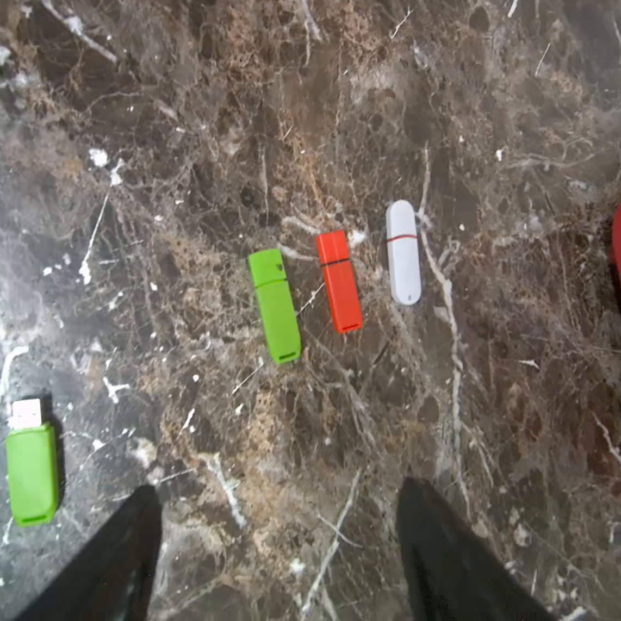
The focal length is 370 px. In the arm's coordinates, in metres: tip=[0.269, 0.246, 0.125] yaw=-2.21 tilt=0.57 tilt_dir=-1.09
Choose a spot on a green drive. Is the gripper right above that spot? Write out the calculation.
Green drive: at (31, 475)
Going straight down, the gripper lands at: (230, 398)
Offset right in the picture ≈ -0.095 m
Offset up in the picture ≈ -0.027 m
Picture right, in the arm's axes = (cos(yaw), sin(yaw)) = (cos(-2.21), sin(-2.21)) = (-0.597, -0.803)
Picture up, in the arm's axes = (-sin(yaw), cos(yaw)) = (0.803, -0.597)
Move = offset right * picture right + offset up * picture up = -0.095 * (-0.597, -0.803) + (-0.027) * (0.803, -0.597) = (0.035, 0.092) m
Goal = tip + move = (0.269, 0.246) + (0.035, 0.092) = (0.304, 0.338) m
Distance to move = sqrt(0.035^2 + 0.092^2) = 0.098 m
Lined up (within 0.02 m)? 0.098 >= 0.02, so no
